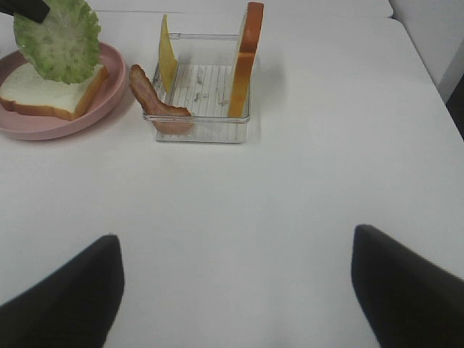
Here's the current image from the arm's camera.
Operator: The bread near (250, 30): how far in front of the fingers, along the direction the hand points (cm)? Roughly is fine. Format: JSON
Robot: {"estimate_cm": 35}
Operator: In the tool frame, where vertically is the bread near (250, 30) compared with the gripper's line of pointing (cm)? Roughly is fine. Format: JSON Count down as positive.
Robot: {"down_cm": -6}
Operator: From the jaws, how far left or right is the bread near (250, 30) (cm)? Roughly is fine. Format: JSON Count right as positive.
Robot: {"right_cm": 3}
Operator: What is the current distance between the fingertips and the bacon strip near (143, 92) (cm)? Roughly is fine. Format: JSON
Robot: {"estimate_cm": 35}
